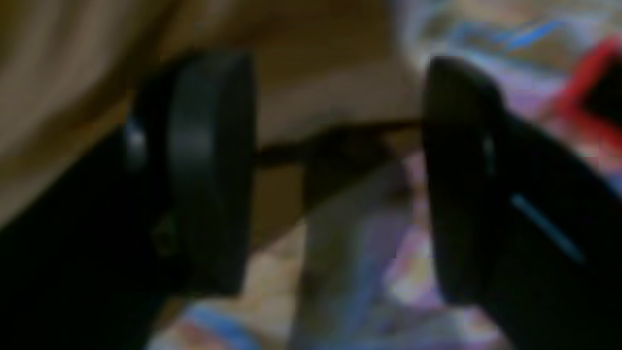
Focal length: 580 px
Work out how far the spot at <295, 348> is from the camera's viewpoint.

6.0 in

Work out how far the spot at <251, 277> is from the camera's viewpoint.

6.1 in

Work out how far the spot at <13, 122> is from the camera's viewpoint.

6.6 in

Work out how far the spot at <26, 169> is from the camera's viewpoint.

6.5 in

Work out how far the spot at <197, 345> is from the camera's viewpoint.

6.0 in

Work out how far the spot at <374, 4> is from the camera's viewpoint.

6.7 in

